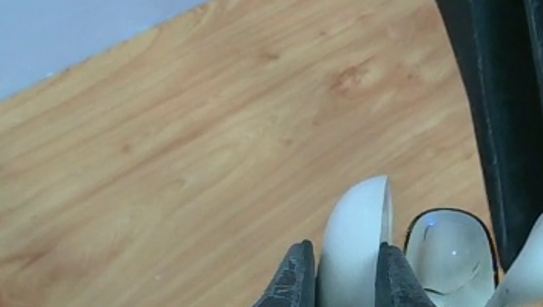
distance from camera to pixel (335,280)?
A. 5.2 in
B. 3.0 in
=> A
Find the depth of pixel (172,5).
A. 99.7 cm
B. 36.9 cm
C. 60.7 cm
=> C
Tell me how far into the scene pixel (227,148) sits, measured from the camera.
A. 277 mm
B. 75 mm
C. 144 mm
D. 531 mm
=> D
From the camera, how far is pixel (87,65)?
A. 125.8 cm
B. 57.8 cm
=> B
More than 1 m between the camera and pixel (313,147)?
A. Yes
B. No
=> B
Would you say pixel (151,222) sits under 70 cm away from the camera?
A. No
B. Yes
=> B
